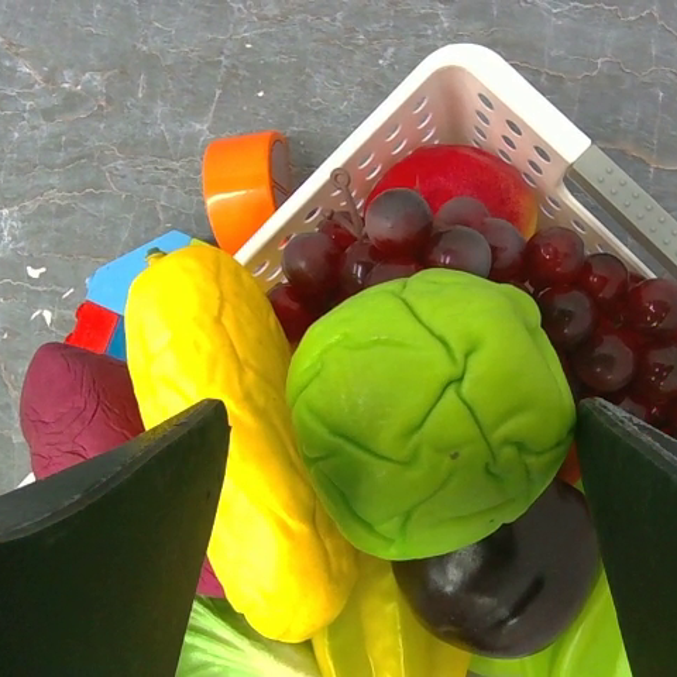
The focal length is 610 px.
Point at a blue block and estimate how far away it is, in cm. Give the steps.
Position in the image: (109, 282)
Opposite edges: (98, 303), (162, 236)
Apparent size = sqrt((162 - 98)**2 + (303 - 236)**2) = 93 px
Actual size ~ 4.5 cm
Depth = focal length * actual size / apparent size = 610 * 4.5 / 93 = 29.5 cm
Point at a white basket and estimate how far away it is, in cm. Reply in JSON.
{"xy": [461, 102], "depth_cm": 24.3}
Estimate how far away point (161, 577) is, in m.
0.109
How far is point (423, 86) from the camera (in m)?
0.226
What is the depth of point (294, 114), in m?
0.311
